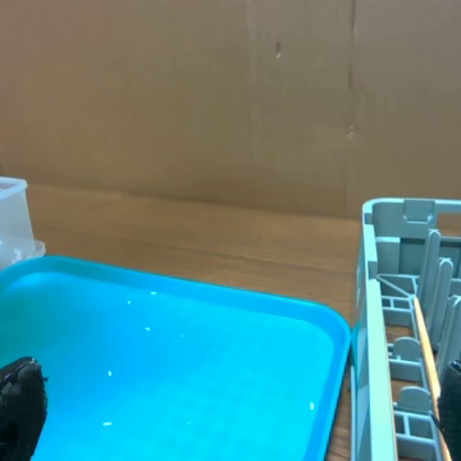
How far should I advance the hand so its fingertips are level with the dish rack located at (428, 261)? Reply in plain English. Ignoring sideways offset, the dish rack located at (428, 261) is ahead of the fingertips along the approach axis by 27.7 centimeters.
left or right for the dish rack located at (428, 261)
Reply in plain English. The side of the gripper that the dish rack located at (428, 261) is on is the right.
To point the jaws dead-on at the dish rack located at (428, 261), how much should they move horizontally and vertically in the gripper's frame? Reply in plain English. To center the dish rack located at (428, 261) on the tool axis, the gripper moves 17.7 centimeters right and 12.2 centimeters down.
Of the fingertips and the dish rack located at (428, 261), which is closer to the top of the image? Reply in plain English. The dish rack located at (428, 261) is nearer the top of the image than the fingertips.
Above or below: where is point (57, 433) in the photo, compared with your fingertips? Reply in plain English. In the photo, point (57, 433) is below the fingertips.
